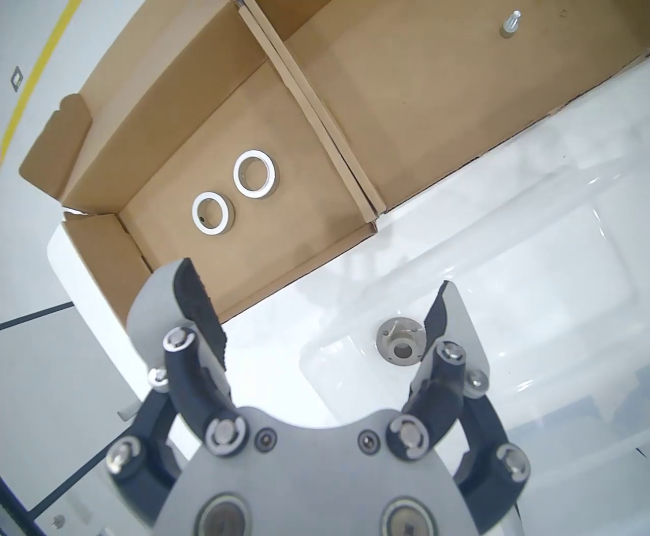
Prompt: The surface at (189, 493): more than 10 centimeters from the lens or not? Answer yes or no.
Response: no

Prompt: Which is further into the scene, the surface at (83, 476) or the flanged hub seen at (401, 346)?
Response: surface at (83, 476)

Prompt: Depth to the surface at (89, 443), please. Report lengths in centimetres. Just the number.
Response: 48.3

